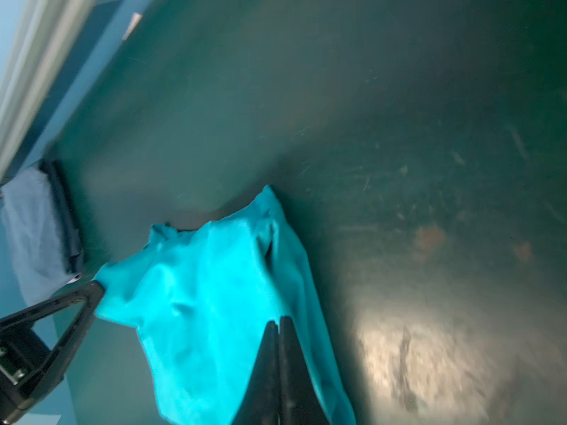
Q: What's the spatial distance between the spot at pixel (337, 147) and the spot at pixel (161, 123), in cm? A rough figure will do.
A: 20 cm
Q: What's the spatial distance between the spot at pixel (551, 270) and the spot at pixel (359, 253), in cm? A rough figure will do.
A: 9 cm
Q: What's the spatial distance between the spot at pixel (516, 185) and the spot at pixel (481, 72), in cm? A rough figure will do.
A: 6 cm
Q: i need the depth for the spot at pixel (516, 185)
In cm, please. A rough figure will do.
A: 13 cm
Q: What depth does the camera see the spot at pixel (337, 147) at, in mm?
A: 166 mm
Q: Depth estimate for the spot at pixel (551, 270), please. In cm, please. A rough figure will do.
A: 12 cm
